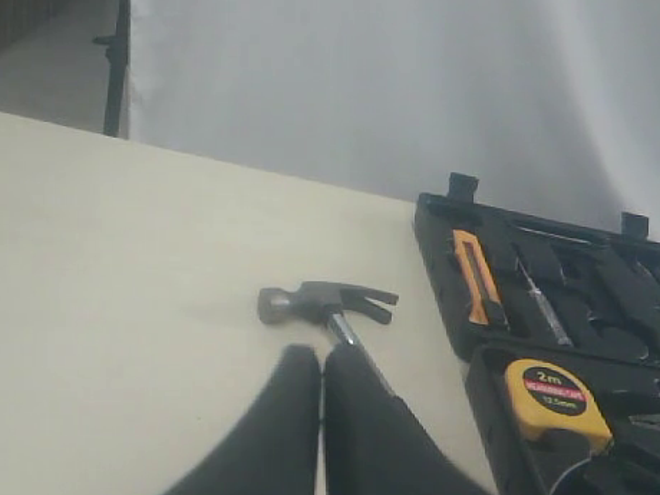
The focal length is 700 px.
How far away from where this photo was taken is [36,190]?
0.503 meters

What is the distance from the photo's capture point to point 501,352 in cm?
42.0

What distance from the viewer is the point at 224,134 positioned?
2.328 feet

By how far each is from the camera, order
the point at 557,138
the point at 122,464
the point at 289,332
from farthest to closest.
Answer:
the point at 557,138 → the point at 289,332 → the point at 122,464

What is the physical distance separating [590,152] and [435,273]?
25.5 cm

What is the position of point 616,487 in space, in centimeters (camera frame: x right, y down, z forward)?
(13.2, 11.0, 33.4)

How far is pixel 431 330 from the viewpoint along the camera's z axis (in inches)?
18.84

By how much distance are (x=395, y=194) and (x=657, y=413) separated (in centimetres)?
37.2

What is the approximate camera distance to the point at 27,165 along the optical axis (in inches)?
20.87

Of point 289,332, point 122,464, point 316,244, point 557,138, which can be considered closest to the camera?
point 122,464

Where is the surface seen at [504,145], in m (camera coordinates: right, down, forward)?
(0.170, -0.099, 0.687)

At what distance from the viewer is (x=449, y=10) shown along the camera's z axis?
0.637m

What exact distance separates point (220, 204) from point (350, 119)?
0.196 metres

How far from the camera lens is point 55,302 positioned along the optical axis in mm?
408

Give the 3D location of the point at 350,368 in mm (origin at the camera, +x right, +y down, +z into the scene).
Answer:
(3, 18, 104)

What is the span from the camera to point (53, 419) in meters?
0.338

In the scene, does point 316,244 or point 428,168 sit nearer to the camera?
point 316,244

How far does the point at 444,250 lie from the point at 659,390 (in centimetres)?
17.7

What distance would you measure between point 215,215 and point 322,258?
0.287ft

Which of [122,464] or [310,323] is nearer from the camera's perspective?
[122,464]

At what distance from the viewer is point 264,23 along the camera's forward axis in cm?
65.2

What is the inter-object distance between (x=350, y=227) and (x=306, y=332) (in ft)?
0.508
